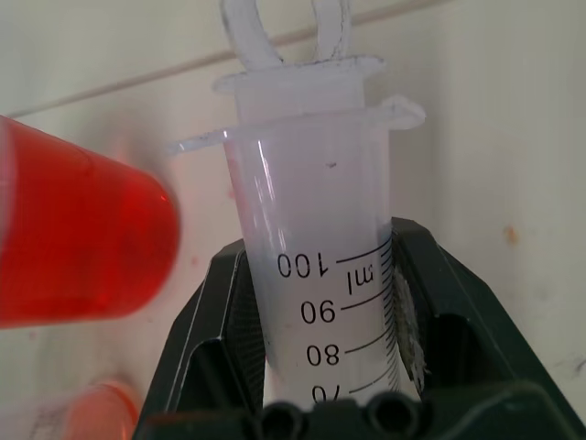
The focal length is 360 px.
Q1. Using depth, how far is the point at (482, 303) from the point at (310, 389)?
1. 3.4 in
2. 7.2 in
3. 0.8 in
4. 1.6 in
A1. 4

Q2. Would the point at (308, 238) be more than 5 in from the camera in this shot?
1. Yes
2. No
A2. 2

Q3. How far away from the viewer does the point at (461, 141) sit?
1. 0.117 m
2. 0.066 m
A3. 1

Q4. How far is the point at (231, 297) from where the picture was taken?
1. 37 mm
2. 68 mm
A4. 2

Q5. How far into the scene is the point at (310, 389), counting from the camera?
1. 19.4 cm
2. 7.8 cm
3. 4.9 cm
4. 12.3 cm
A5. 2

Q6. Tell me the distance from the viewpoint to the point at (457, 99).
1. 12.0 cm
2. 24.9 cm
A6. 1

